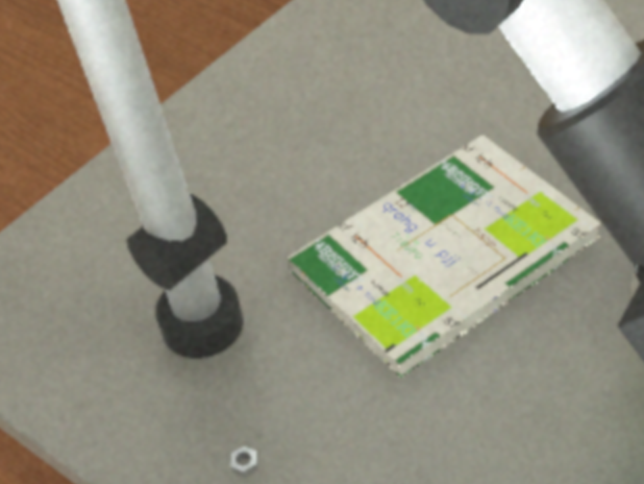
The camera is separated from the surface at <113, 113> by 0.835 metres.
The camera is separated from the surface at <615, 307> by 0.992 metres.
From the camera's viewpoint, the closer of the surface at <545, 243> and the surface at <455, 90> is the surface at <545, 243>.
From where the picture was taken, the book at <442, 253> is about 1.029 metres away.
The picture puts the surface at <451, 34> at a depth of 1.255 metres.
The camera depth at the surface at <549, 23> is 0.471 metres.
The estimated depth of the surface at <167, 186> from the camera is 0.886 metres.
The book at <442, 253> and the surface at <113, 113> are 0.327 metres apart.
